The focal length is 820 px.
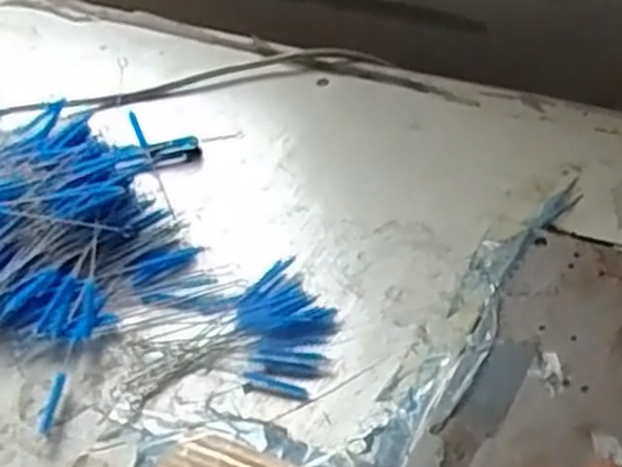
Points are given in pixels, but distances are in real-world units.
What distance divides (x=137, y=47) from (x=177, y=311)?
1.164ft

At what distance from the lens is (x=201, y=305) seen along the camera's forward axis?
22.74 inches

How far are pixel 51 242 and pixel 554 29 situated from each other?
0.484 metres

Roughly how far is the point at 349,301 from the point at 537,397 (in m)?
0.151

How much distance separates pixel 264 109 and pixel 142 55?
0.541 feet

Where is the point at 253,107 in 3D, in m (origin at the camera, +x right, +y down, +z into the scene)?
(-0.046, -0.108, 0.743)

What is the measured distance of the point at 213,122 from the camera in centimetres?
74.4

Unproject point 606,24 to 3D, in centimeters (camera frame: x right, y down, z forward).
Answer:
(27.0, -19.3, 73.0)

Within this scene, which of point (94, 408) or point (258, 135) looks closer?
point (94, 408)

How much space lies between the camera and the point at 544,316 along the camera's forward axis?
497mm

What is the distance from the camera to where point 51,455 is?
0.517 m

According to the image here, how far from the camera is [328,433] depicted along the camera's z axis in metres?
0.484

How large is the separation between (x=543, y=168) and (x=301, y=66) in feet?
0.847

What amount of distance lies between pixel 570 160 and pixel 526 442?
261 mm

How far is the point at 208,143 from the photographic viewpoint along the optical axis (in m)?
0.708

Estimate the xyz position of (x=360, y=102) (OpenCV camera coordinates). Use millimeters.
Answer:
(45, -113, 726)

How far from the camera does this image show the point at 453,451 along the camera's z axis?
44.5cm

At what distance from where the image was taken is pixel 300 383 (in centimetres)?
51.5

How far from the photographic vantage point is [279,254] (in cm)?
59.7
